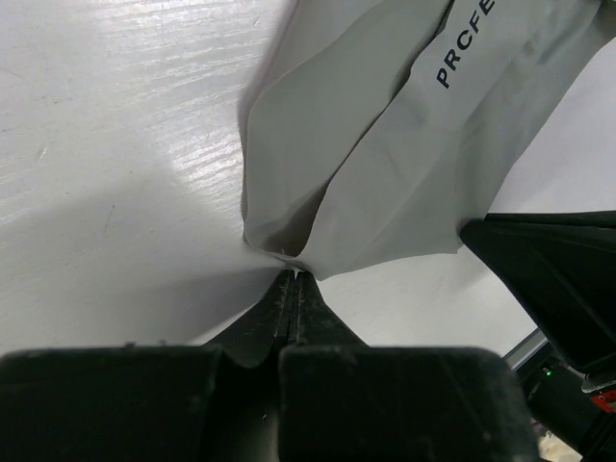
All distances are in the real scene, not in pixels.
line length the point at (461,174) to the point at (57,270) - 6.6 in.
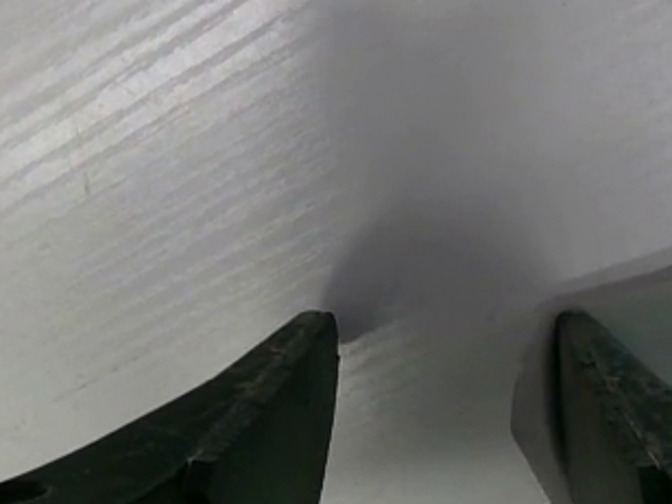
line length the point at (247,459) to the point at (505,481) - 3.2 in.
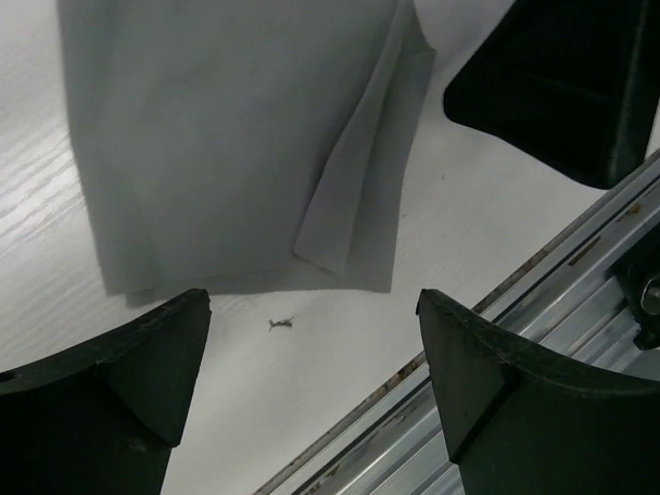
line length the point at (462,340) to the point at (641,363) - 11.4 in.
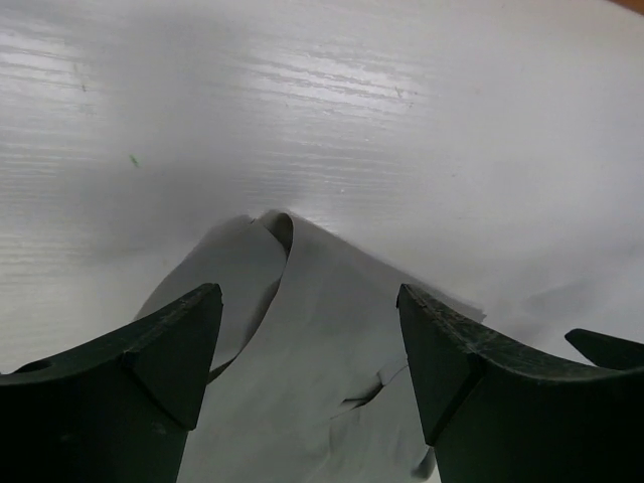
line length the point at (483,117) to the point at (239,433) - 8.7 in.
